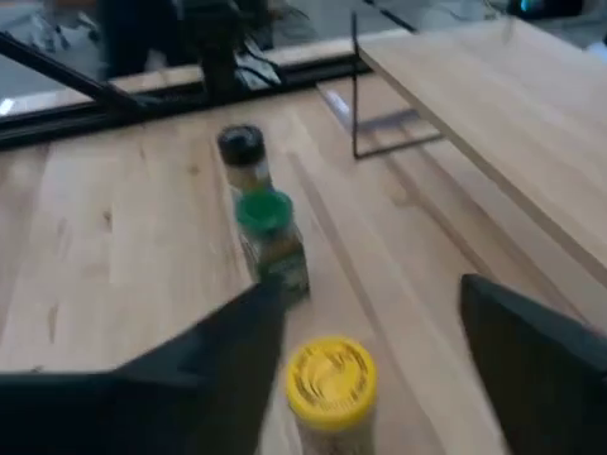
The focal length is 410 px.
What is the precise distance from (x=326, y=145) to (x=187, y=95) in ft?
0.877

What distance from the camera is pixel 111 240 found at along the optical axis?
0.470 metres

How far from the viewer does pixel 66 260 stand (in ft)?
1.489

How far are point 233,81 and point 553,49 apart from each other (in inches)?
17.75

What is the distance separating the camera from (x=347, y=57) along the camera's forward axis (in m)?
0.737

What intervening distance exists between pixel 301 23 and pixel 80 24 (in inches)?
64.34

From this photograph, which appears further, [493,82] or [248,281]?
[248,281]

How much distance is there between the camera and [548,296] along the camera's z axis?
14.15 inches

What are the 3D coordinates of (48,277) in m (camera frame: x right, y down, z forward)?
(-0.259, 0.051, 0.440)

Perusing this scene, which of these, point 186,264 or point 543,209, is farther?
point 186,264

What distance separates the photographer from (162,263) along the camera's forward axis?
438mm

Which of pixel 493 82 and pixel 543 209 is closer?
pixel 543 209

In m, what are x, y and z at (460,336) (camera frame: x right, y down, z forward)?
(0.135, 0.093, 0.340)

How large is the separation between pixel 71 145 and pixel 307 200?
38.1 cm

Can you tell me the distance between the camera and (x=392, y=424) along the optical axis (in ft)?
0.974

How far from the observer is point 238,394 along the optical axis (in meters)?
0.068

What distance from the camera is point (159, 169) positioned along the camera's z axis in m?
0.562
